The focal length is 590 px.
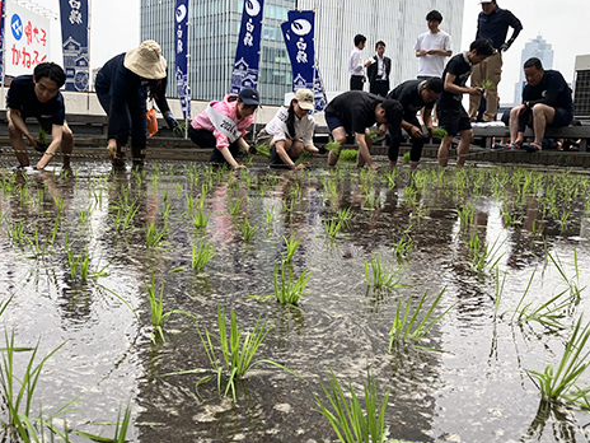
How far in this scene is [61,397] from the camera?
1070 millimetres

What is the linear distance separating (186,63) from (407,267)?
43.8ft

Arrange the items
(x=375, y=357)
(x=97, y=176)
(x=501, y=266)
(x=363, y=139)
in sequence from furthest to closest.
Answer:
(x=363, y=139) → (x=97, y=176) → (x=501, y=266) → (x=375, y=357)

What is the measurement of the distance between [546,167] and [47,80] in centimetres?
850

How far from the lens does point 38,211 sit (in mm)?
3388

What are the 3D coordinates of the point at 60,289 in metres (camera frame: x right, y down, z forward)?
(-0.73, 0.21, 1.78)

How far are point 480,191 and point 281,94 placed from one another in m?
71.7

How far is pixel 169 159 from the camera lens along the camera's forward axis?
1062cm

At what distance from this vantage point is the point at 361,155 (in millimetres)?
8624

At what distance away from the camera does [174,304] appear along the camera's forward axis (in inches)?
66.4

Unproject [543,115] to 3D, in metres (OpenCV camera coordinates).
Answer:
(3.87, -1.65, 9.37)

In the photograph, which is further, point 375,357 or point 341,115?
point 341,115

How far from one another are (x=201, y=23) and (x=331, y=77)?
17801mm

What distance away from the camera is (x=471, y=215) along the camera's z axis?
3840mm

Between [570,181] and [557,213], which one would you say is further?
[570,181]

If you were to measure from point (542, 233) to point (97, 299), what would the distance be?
2.47 metres

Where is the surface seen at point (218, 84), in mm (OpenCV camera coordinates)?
(-9797, -17351, 74343)

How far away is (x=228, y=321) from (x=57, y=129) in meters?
5.60

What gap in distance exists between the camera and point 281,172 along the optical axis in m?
7.44

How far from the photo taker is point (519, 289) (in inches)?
80.0

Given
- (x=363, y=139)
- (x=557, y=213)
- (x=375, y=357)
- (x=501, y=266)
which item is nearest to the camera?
(x=375, y=357)

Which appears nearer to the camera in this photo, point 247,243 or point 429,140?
point 247,243

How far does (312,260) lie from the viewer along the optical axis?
237cm
